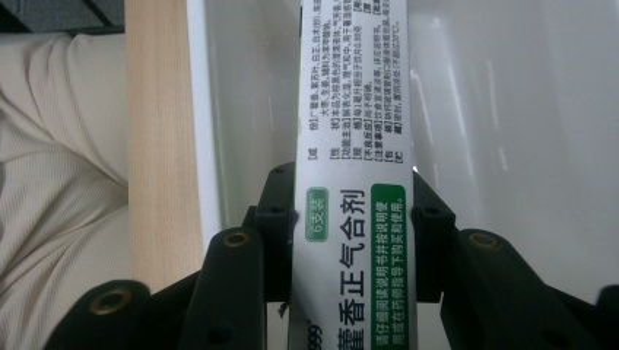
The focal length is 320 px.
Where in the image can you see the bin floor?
(510, 131)

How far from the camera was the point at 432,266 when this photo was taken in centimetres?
8.1

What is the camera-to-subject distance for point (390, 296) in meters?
0.075

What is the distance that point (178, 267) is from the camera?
238 millimetres

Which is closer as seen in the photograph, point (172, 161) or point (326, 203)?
point (326, 203)

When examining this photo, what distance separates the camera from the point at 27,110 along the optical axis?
0.305 meters

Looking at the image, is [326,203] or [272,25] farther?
[272,25]

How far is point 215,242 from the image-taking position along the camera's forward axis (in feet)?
0.238

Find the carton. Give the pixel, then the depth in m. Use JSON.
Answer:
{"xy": [354, 181], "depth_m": 0.079}

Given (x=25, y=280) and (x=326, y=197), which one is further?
(x=25, y=280)

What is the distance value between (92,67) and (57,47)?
51 millimetres

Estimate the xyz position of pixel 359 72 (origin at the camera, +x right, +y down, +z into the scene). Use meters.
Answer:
(0.014, -0.028, 0.084)

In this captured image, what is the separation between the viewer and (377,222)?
0.255 feet

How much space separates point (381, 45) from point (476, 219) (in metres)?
0.197

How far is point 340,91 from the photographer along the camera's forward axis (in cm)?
8.3

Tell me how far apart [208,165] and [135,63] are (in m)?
0.210

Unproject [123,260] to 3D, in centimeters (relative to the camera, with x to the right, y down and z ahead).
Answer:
(-17.0, 7.8, 28.9)

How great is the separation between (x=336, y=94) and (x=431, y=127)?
188mm

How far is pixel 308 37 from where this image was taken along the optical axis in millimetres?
86
